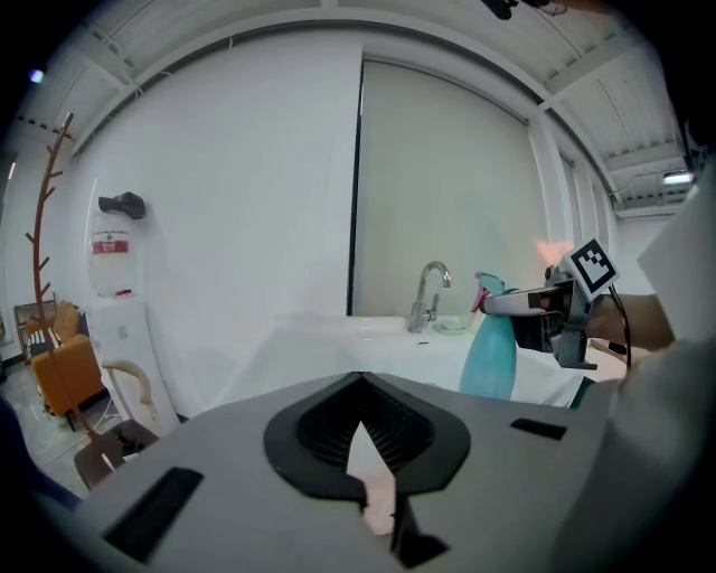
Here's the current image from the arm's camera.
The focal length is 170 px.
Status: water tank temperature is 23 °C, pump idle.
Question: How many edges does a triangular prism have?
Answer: Nine edges

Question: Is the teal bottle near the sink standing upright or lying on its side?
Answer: Roughly upright

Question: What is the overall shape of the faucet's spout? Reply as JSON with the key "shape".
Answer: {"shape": "curved arch"}

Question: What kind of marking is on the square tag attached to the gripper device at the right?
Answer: It has a black-and-white blocky pattern, like a fiducial marker.

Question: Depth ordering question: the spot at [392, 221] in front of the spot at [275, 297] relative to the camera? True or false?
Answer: False.

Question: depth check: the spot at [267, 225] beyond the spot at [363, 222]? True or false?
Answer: False.

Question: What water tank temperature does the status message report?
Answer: The status message reports a water tank temperature of 23 °C.

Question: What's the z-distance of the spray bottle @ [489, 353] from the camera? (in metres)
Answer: Roughly 0.189 metres.

